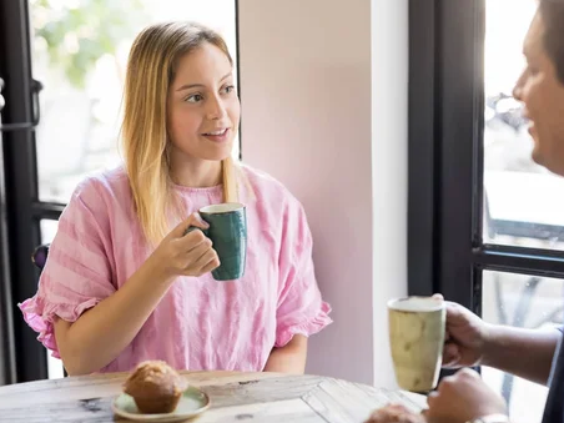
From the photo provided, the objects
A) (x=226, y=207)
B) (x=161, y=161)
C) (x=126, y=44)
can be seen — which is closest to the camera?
(x=226, y=207)

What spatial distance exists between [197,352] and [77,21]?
1.25 metres

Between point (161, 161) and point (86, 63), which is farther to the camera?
point (86, 63)

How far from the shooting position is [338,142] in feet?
6.42

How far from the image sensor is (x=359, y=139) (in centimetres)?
192

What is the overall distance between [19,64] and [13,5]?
18cm

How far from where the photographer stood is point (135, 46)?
1.87 meters

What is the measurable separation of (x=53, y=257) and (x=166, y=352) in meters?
0.31

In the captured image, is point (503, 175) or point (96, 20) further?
point (96, 20)

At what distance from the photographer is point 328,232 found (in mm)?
2023

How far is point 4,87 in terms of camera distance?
2.80m

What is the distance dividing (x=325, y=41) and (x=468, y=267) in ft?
2.02

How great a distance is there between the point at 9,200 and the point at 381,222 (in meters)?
1.44

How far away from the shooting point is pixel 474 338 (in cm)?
141

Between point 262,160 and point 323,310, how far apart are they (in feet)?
1.28

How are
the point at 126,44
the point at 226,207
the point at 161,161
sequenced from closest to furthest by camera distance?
the point at 226,207, the point at 161,161, the point at 126,44

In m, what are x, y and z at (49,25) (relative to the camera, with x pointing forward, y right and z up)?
(2.71, -0.72, 0.58)

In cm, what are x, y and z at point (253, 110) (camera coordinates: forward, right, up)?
(210, -7, 24)

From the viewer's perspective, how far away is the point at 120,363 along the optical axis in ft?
6.06

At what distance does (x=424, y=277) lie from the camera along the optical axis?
2.07 meters

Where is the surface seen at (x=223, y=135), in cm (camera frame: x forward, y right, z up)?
(185, -12, 16)

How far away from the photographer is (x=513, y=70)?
1.91m
